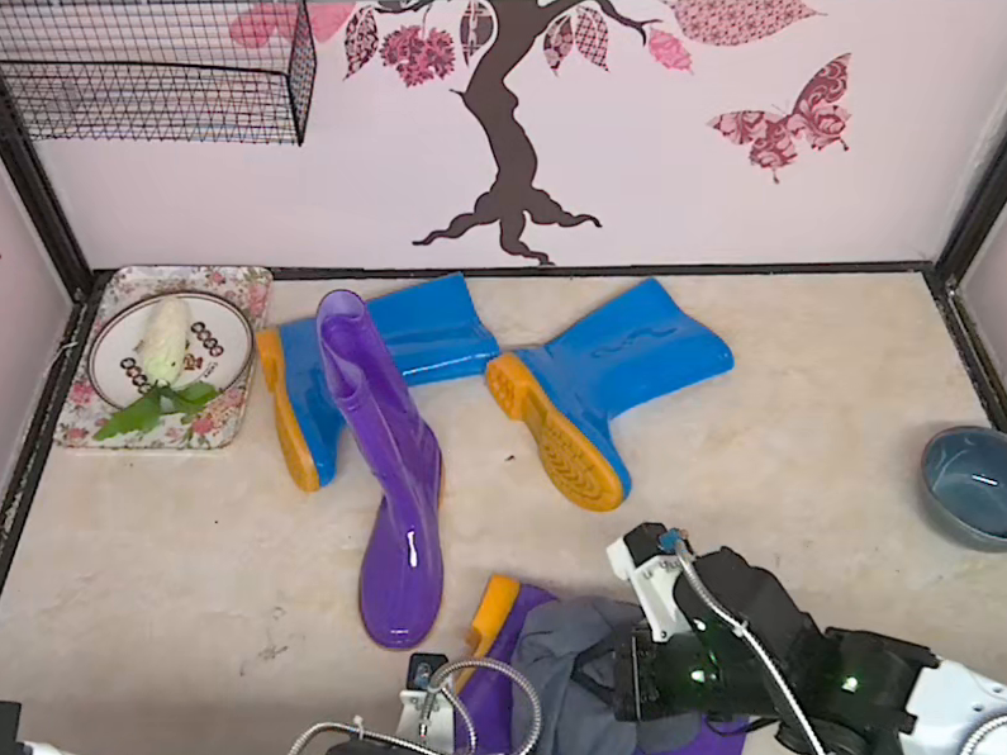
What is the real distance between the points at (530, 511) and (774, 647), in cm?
41.8
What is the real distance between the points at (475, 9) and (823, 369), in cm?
59.6
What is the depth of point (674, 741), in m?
0.784
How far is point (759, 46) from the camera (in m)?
1.041
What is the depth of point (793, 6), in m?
1.004
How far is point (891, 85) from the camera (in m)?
1.101
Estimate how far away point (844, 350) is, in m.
1.164
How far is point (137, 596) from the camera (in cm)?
93.5
